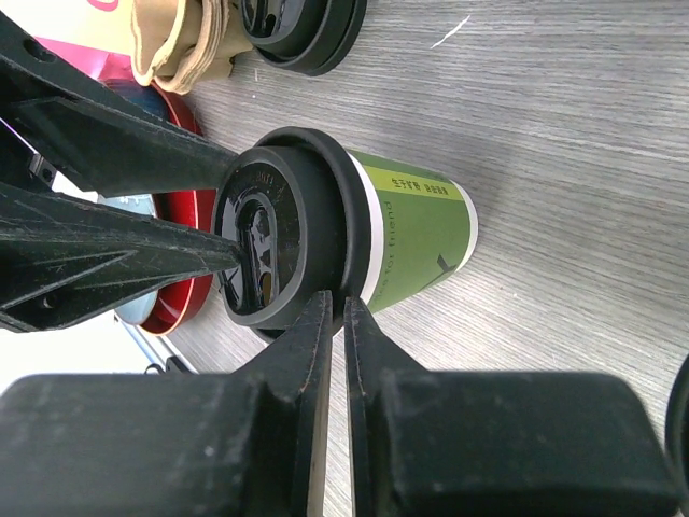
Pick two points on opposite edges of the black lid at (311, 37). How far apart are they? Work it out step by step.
Actual size ≈ 7.1 cm
Edge pixels: (248, 37), (355, 37)
Size in pixels = 355 − 248 = 107 px
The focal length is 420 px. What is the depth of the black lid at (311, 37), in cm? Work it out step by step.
Depth = focal length × actual size / size in pixels = 420 × 7.1 / 107 = 27.9 cm
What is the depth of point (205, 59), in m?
0.32
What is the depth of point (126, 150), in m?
0.17
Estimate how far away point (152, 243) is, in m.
0.14
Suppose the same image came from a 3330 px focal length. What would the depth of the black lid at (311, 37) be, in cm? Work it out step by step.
Depth = focal length × actual size / size in pixels = 3330 × 7.1 / 107 = 221.0 cm
